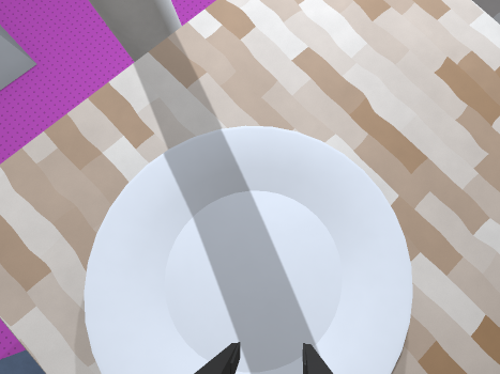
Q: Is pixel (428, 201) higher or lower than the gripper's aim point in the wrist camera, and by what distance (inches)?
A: up 2.4
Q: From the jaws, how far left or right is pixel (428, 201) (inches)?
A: right 5.3
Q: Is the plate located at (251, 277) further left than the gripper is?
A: yes
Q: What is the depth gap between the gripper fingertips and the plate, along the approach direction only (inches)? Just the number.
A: 4.5
